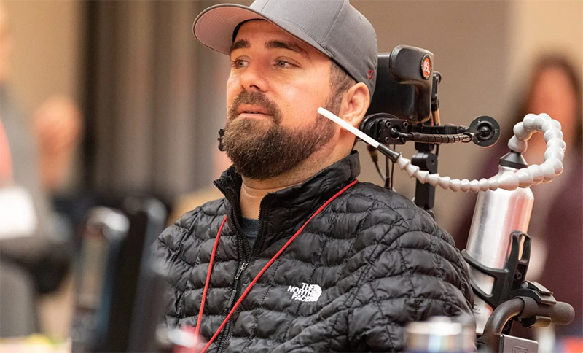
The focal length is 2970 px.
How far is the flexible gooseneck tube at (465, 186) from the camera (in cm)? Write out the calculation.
Edges: (322, 116), (559, 122)
Physical size ≈ 34.2 cm
Apparent size = √((559 − 322)² + (122 − 116)²) = 237 px
Distance from the camera = focal length × physical size ÷ apparent size = 2970 × 34.2 ÷ 237 = 428.6 cm
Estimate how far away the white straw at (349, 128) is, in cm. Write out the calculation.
Edges: (318, 108), (378, 146)
Physical size ≈ 10.5 cm
Apparent size = √((378 − 318)² + (146 − 108)²) = 71 px
Distance from the camera = focal length × physical size ÷ apparent size = 2970 × 10.5 ÷ 71 = 439.2 cm
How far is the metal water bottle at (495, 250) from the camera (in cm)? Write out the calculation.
Edges: (518, 188), (479, 334)
Physical size ≈ 22.5 cm
Apparent size = √((518 − 479)² + (334 − 188)²) = 151 px
Distance from the camera = focal length × physical size ÷ apparent size = 2970 × 22.5 ÷ 151 = 442.5 cm
